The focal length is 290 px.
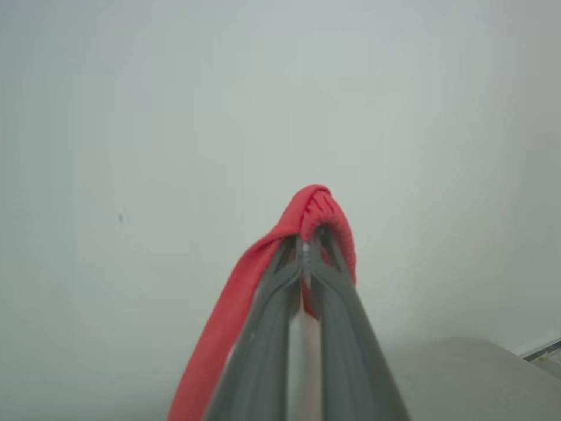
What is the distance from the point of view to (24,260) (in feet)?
1.343

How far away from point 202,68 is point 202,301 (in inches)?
14.95

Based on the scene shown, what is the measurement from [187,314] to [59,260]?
20.5 cm

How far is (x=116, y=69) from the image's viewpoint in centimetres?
41.1

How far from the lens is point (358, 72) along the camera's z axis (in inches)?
20.41

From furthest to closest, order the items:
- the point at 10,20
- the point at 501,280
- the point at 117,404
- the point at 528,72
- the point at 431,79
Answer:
the point at 501,280 > the point at 528,72 > the point at 431,79 > the point at 117,404 > the point at 10,20

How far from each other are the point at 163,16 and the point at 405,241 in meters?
0.601

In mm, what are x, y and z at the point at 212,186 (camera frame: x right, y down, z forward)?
(-111, -38, 476)

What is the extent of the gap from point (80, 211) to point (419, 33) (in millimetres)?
674

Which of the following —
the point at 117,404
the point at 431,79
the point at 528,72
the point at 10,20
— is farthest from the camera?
the point at 528,72

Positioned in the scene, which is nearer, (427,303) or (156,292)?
(156,292)

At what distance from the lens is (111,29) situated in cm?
40.2

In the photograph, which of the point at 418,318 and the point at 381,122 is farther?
the point at 418,318

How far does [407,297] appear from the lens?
649mm

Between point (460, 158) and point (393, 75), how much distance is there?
259 mm

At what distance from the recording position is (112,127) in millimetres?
421

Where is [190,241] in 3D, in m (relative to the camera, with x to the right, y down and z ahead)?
(-0.148, 0.052, 0.478)

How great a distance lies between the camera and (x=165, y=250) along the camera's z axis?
46.8 cm

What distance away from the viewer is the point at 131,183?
43.9 cm

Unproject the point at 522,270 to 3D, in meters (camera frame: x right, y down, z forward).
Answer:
(0.724, 0.178, 0.768)

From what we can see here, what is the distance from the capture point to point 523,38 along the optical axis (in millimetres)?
628

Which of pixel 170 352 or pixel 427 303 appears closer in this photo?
pixel 170 352

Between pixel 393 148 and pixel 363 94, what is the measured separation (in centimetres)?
12.5
